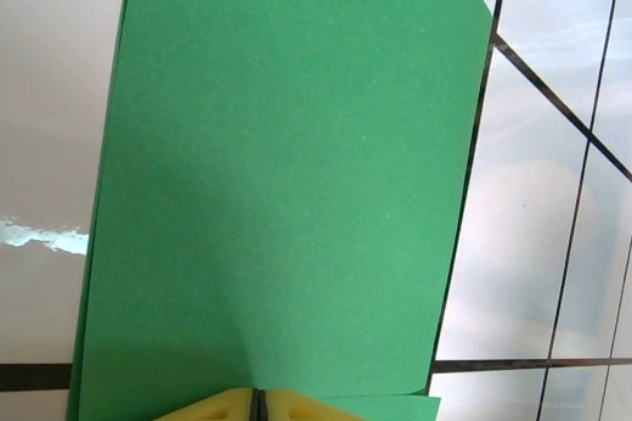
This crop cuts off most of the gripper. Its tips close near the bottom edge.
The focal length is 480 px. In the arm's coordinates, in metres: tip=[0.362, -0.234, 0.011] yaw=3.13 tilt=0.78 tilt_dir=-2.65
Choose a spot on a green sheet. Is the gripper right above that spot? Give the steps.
Green sheet: pixel (295, 85)
Where the gripper would land: (249, 405)
Error right in the picture ≈ 0.011 m
Error up in the picture ≈ 0.063 m
Picture right, in the arm's axes = (cos(yaw), sin(yaw)) = (cos(3.13), sin(3.13)) = (-1.000, 0.012)
Picture up, in the arm's axes = (-sin(yaw), cos(yaw)) = (-0.012, -1.000)
Move = error right · picture right + error up · picture up = 0.011 · (-1.000, 0.012) + 0.063 · (-0.012, -1.000) = (-0.012, -0.063) m
Target = tip + move = (0.362, -0.234) + (-0.012, -0.063) = (0.350, -0.297) m
Length of the move = √((-0.012)² + (-0.063)²) = 0.064 m
Lined up (within 0.02 m)? 0.064 ≥ 0.02, so no
